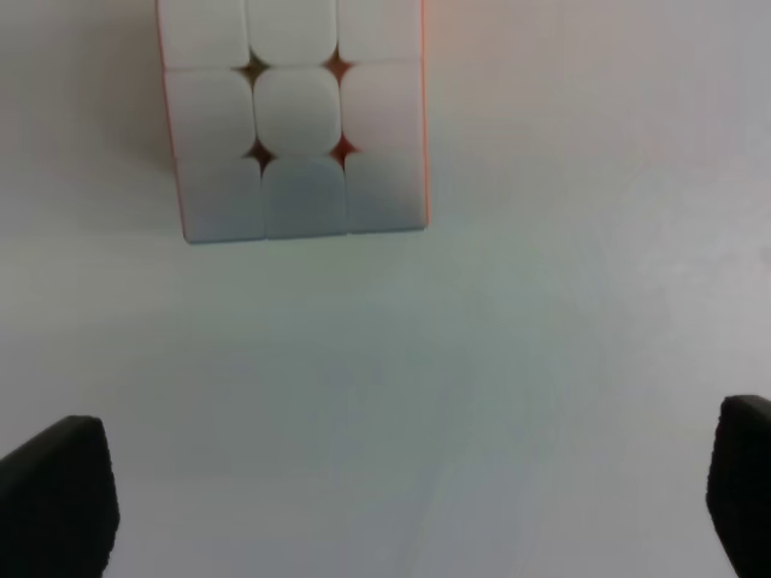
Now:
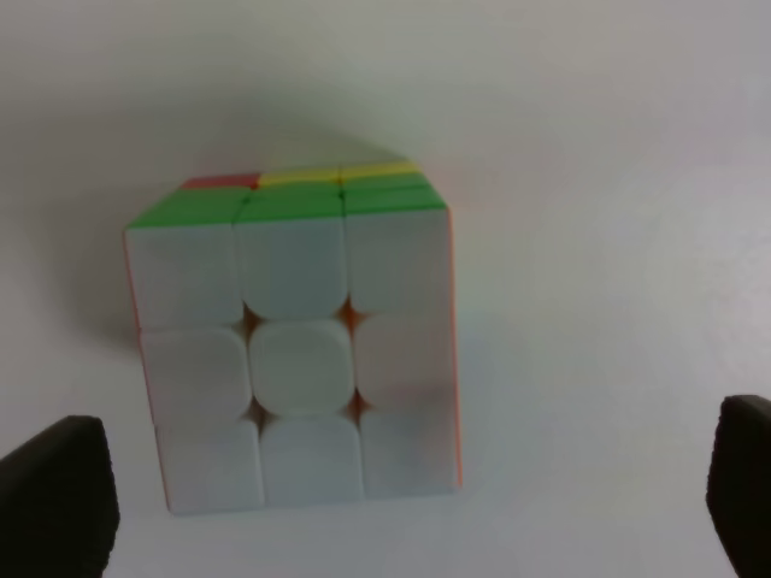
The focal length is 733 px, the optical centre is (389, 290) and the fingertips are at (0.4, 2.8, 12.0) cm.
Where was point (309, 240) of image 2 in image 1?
out of view
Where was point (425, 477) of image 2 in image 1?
[398, 212]
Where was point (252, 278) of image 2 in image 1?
[258, 23]
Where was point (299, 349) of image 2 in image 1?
[295, 94]
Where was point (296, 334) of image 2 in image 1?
[293, 80]
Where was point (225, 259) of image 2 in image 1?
[236, 9]
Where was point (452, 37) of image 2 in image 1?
out of view
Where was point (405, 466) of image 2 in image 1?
[381, 203]
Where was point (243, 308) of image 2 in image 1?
[250, 53]
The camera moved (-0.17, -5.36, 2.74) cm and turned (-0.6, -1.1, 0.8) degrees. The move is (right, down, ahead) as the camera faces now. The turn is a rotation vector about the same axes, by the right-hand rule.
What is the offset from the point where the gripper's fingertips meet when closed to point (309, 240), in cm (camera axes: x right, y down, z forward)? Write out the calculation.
In image 1: out of view, so can't triangulate
Depth ~ 12.4 cm
Right of the camera = (x - centre x) * depth / focal length = (309 - 389) * 12.4 / 733 = -1.4 cm
Down from the camera = (y - centre y) * depth / focal length = (240 - 290) * 12.4 / 733 = -0.8 cm
From the fingertips = (right, down, depth) - fingertips = (-1.4, -0.8, 12.4) - (0.4, 2.8, 12.0) = (-1.8, -3.6, 0.4) cm
Between the fingers? no
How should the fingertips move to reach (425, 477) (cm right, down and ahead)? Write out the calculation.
In image 1: (398, 212)
Lens distortion: small
With the camera's turn undone = (398, 212) rotated by (0.6, 1.1, -0.8) degrees = (411, 204)
Disparity in y = 204 - 477 = -273 px
Pixels from centre = 204 - 290 = -86 px
Depth = (focal length * move down - pixels from centre * move ahead) / disparity = (733 * (-5.36) - (-86) * 2.74) / (-273) = (-3928.88 - (-235.64)) / (-273) = -3693.24 / (-273) = 13.5 cm
Right of the camera = (x - centre x) * depth / focal length = (425 - 389) * 13.5 / 733 = 0.7 cm
Down from the camera = (y - centre y) * depth / focal length = (477 - 290) * 13.5 / 733 = 3.4 cm
From the fingertips = (right, down, depth) - fingertips = (0.7, 3.4, 13.5) - (0.4, 2.8, 12.0) = (0.3, 0.6, 1.5) cm
Between the fingers? maybe
